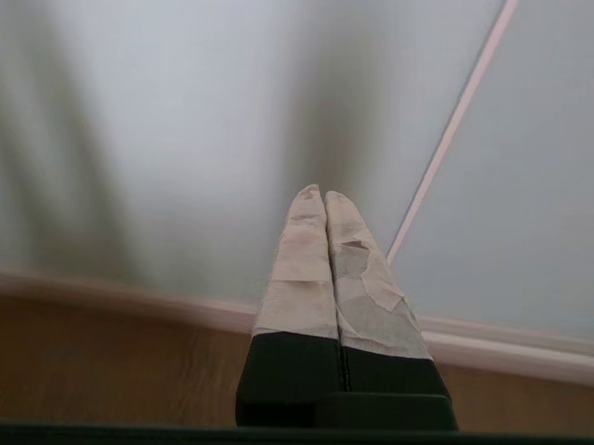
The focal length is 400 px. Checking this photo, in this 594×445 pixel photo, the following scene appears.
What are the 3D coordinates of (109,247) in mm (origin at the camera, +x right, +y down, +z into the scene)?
(-336, 44, 697)

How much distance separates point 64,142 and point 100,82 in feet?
0.40

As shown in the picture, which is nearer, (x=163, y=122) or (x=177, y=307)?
(x=163, y=122)

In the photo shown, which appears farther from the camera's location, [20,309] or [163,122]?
[20,309]

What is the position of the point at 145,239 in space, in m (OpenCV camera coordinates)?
(-0.258, 0.028, 0.668)

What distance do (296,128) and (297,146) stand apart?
0.087ft

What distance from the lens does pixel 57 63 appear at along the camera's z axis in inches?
17.51

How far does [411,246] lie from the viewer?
0.63 metres

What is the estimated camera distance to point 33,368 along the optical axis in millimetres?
708

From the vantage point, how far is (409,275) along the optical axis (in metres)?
0.68

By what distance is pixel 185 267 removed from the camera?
0.72 metres

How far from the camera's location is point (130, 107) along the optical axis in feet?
1.58

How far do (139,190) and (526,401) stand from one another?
893mm

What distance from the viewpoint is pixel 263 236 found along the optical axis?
0.64 meters

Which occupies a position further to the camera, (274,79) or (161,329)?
(161,329)

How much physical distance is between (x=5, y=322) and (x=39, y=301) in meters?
0.07

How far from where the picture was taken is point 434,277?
67.7cm
